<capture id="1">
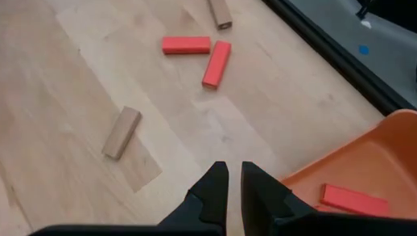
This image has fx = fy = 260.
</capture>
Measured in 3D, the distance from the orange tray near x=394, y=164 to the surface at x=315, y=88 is 14.5cm.
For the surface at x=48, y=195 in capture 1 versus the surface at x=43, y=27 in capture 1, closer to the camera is the surface at x=48, y=195 in capture 1.
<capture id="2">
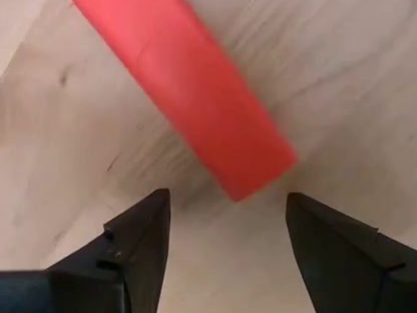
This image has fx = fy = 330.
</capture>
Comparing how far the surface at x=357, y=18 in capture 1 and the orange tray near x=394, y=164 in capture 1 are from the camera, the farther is the surface at x=357, y=18 in capture 1.
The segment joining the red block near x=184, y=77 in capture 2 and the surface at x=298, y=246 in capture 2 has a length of 5.8cm.
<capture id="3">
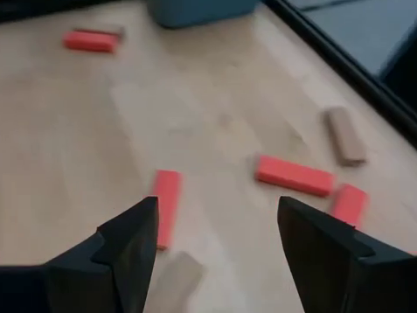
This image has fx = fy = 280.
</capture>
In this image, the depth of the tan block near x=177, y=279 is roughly 23.5cm.
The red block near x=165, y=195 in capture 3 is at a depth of 26.8cm.
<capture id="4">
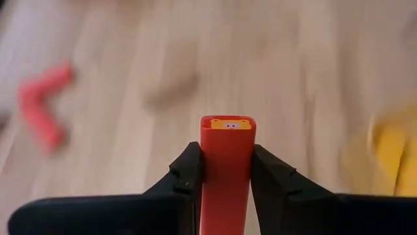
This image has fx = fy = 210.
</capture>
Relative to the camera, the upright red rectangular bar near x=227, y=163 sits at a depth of 9.6cm.
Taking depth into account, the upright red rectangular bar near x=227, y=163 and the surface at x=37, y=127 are 28.7cm apart.
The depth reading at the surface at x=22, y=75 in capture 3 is 36.6cm.
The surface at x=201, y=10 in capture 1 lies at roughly 45.2cm from the camera.
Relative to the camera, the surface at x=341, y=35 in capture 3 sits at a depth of 196.5cm.
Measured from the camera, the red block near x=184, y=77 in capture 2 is 8.9cm away.
